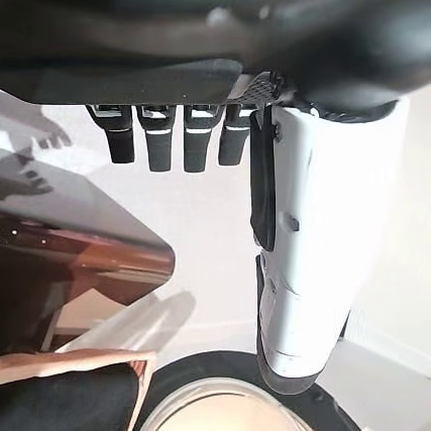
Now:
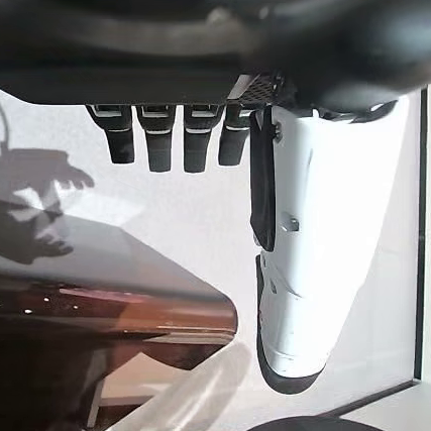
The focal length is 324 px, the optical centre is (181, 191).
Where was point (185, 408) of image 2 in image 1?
[132, 343]
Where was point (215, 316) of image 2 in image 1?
[156, 260]
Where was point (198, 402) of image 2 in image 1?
[145, 339]
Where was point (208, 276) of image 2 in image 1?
[167, 230]
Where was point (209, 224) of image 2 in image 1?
[173, 183]
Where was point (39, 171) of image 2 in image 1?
[8, 111]
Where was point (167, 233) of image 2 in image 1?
[131, 187]
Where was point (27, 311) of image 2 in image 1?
out of view
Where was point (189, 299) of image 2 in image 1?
[139, 244]
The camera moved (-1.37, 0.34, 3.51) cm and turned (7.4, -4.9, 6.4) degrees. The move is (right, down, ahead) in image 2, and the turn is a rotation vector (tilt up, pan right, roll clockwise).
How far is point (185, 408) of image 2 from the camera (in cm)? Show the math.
Same point in image 1: (132, 343)
Lens distortion: small
With the camera's turn undone = (132, 343) rotated by (-7.4, 4.9, -6.4) degrees = (178, 400)
Shift in y = 400 - 408 = -8 px, too small to triangulate
Depth ≈ 74.1 cm
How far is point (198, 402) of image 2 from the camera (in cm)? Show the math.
Same point in image 1: (145, 339)
Lens distortion: small
With the camera's turn undone = (145, 339) rotated by (-7.4, 4.9, -6.4) degrees = (192, 394)
Shift in y = 394 - 402 = -8 px, too small to triangulate
Depth ≈ 76.4 cm
